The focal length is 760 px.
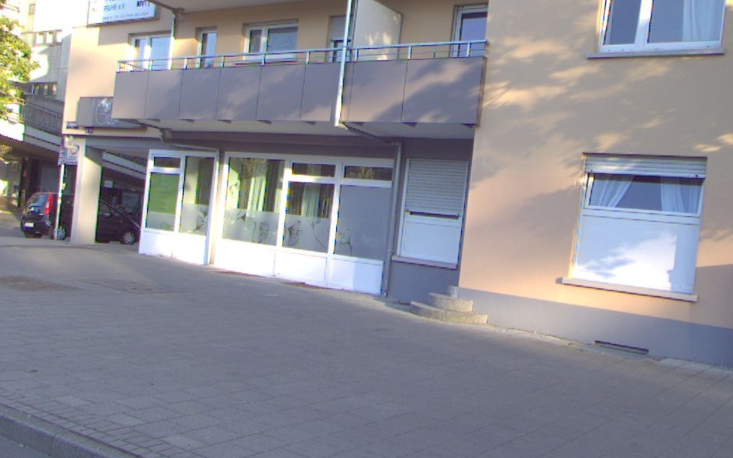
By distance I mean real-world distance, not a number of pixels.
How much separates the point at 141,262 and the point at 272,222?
316 cm

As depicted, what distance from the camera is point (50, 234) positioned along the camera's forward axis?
24.7m

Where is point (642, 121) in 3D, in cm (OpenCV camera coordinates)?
(385, -144, 1045)

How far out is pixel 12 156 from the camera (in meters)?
49.1

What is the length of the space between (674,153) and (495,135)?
9.20 feet

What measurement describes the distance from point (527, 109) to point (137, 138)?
1160 centimetres

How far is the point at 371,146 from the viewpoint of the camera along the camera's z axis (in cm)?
1515

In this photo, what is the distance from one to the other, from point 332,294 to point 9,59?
25.1 meters

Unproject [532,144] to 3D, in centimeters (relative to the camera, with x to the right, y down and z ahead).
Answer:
(252, -123, 1145)

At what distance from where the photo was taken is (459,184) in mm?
13963

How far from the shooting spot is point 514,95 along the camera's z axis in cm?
1172

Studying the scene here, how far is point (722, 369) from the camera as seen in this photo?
9414 mm

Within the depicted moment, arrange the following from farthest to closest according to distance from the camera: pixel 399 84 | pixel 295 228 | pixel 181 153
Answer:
pixel 181 153
pixel 295 228
pixel 399 84

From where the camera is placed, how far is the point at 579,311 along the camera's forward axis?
10.8m

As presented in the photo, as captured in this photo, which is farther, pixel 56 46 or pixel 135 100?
pixel 56 46

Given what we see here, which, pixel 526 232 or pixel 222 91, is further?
pixel 222 91

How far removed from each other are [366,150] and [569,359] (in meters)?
7.39

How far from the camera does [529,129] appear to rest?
11.5 m

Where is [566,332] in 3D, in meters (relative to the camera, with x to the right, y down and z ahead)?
(2.93, 1.45, 10.93)

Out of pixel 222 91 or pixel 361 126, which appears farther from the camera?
pixel 222 91

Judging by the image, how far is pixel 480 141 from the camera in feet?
39.4

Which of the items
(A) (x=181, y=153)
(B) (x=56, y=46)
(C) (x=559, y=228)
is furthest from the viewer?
(B) (x=56, y=46)

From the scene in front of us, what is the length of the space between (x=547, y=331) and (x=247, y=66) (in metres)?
9.65
